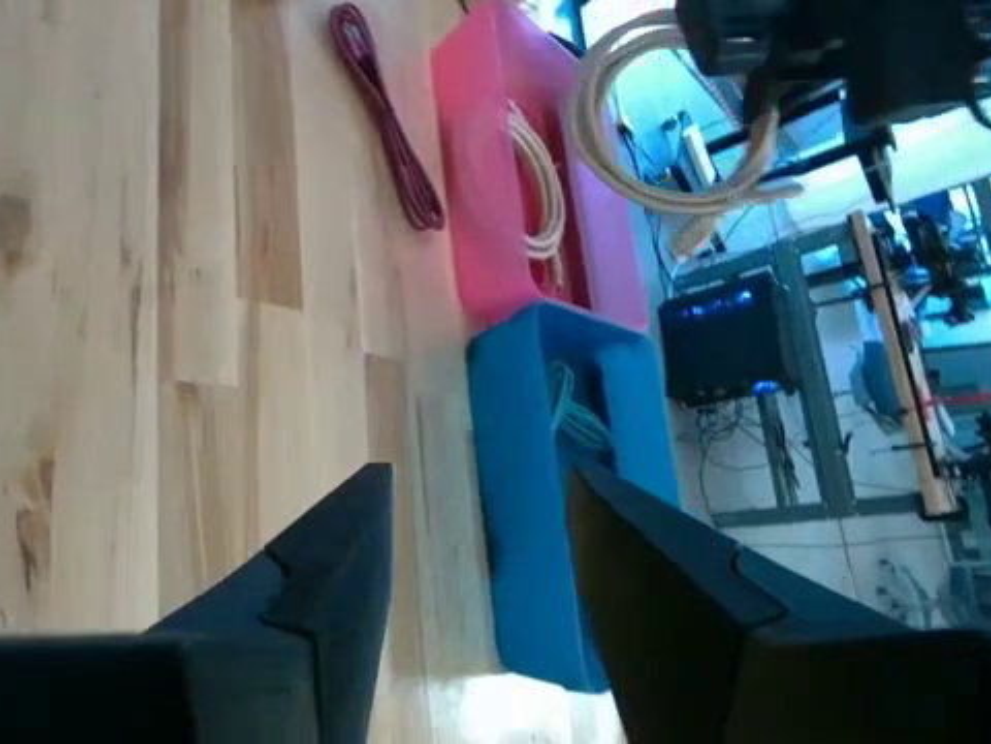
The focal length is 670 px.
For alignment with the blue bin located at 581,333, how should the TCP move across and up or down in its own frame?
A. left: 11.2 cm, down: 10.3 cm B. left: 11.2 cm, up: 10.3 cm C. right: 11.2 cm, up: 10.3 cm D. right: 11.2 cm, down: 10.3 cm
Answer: D.
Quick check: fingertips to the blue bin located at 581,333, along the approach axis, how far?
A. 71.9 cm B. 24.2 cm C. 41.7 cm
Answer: C.
